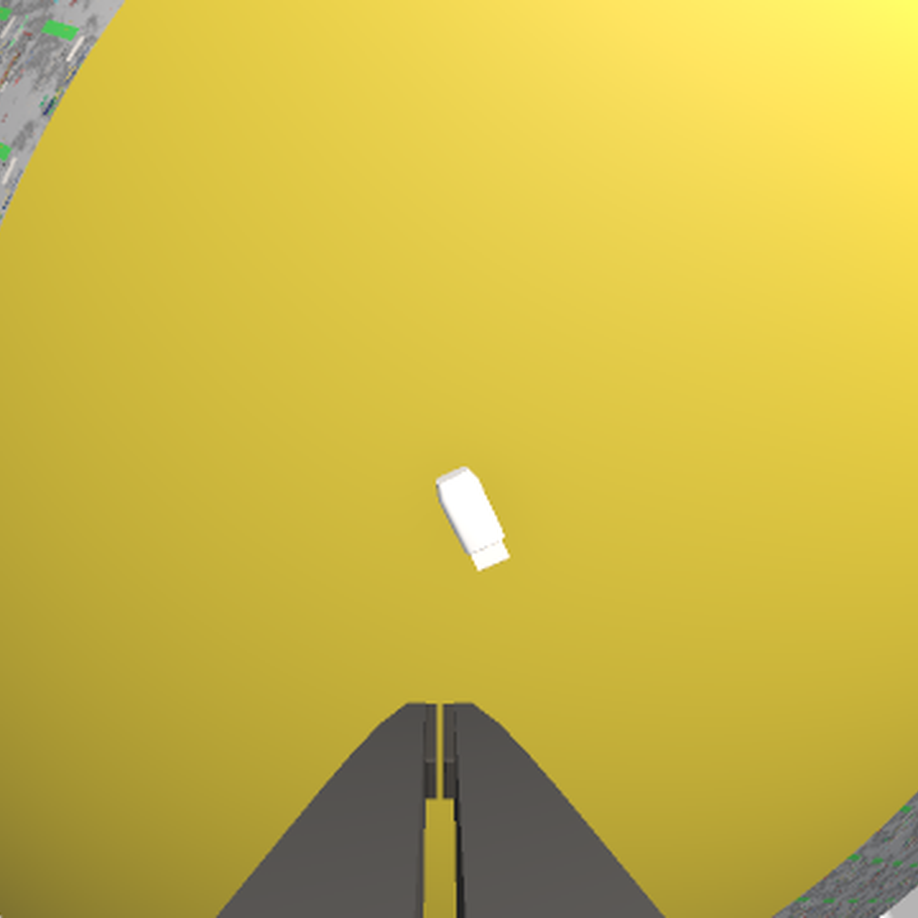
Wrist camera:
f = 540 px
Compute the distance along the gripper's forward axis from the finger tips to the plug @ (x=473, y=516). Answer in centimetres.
about 10.1 centimetres
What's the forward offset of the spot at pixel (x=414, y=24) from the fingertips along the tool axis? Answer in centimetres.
about 11.2 centimetres
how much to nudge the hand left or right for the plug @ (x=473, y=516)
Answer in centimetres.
right 1.2 centimetres
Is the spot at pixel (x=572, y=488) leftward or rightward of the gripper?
right
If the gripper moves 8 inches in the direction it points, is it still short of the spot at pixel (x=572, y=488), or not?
no
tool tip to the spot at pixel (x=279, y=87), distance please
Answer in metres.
about 0.218 metres
